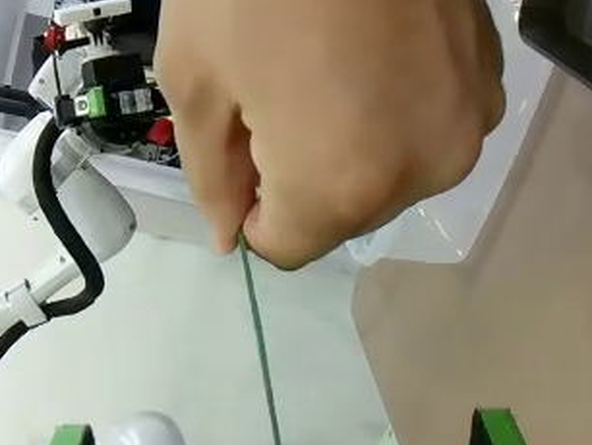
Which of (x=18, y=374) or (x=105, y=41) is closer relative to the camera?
(x=105, y=41)

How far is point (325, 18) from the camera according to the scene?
0.163m

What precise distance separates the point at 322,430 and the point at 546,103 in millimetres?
1716

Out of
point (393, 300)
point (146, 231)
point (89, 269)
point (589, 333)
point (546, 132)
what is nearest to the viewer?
point (589, 333)

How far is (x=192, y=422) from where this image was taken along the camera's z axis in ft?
6.711

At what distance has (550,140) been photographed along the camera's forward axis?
53.9 cm

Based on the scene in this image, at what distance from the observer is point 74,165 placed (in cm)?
74.1

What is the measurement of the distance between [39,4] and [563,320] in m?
6.220

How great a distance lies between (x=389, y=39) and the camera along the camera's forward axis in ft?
0.541

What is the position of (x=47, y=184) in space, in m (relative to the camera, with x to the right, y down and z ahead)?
(-0.240, -0.037, 0.647)

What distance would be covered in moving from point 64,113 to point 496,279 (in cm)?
41.3

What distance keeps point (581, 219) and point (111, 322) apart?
1609mm

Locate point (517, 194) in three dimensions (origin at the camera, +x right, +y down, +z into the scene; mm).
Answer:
(187, -24, 570)

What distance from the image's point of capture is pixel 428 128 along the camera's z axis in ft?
0.566

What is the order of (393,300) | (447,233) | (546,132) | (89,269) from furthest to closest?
(393,300), (89,269), (447,233), (546,132)

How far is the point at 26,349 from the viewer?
74.60 inches

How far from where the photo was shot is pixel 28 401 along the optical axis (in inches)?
77.59

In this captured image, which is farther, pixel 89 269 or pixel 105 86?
pixel 89 269

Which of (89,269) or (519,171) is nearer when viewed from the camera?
(519,171)

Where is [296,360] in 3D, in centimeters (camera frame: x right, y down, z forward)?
(0.4, 40.1, 200.2)

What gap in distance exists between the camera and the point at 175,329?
1916mm

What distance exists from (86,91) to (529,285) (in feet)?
1.308

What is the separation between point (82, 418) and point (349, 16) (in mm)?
2067
